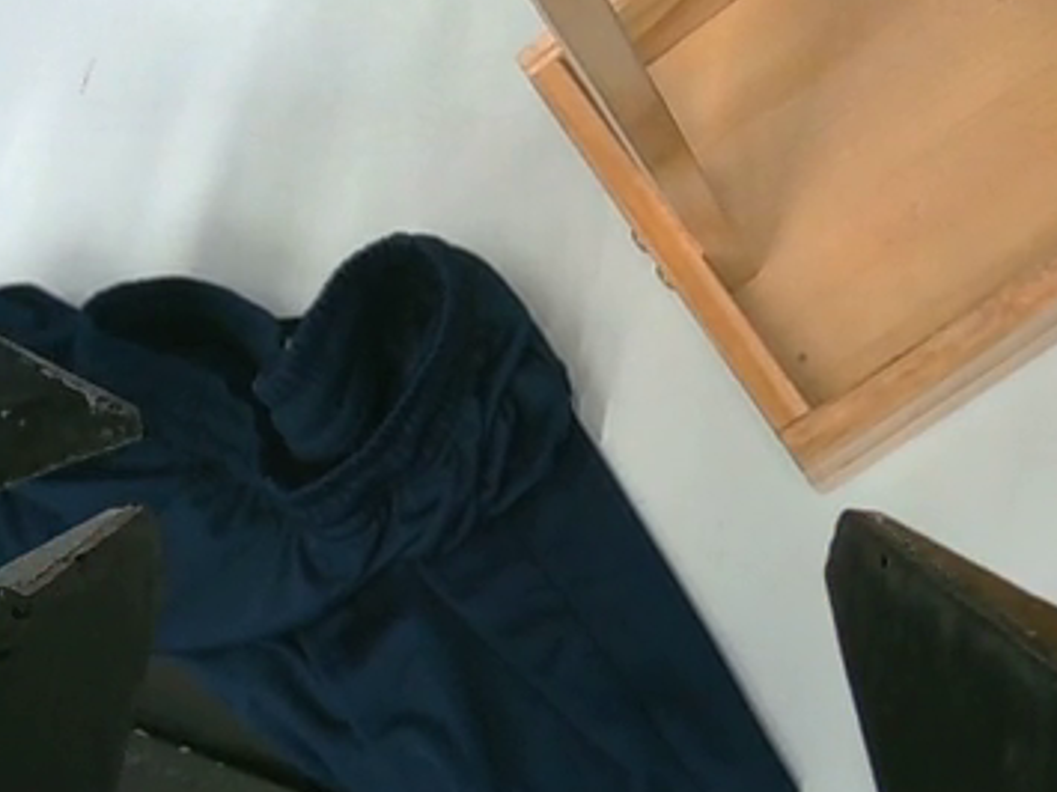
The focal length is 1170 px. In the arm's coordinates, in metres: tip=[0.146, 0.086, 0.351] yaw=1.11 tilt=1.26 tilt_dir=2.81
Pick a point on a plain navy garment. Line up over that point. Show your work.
Plain navy garment: pixel (418, 588)
Going straight down, the gripper lands at: (856, 711)
Gap right in the image ~ -0.180 m
Gap up in the image ~ 0.058 m
Image right, in the arm's axes = (cos(yaw), sin(yaw)) = (cos(1.11), sin(1.11)) = (0.445, 0.896)
Image up, in the arm's axes = (-sin(yaw), cos(yaw)) = (-0.896, 0.445)
Move = gap right * image right + gap up * image up = -0.180 * (0.445, 0.896) + 0.058 * (-0.896, 0.445) = (-0.132, -0.135) m
Goal = tip + move = (0.146, 0.086) + (-0.132, -0.135) = (0.014, -0.049) m
Distance to move = sqrt((-0.132)**2 + (-0.135)**2) = 0.189 m
Lined up before the move (within 0.02 m)? 0.189 >= 0.02, so no
